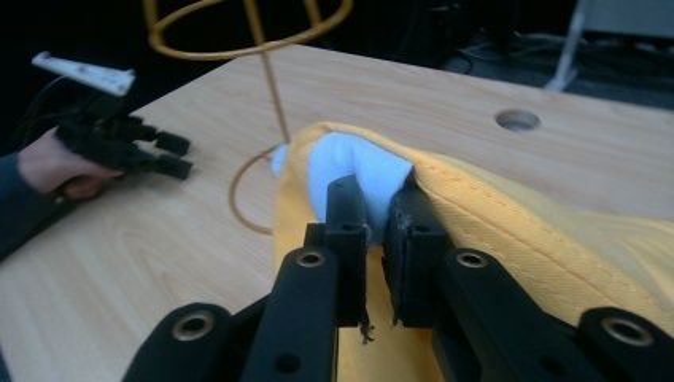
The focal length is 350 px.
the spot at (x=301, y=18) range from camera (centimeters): 137
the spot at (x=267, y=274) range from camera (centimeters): 31
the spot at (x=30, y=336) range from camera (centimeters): 30
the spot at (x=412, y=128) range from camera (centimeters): 44
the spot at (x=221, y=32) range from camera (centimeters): 111
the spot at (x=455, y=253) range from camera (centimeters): 7
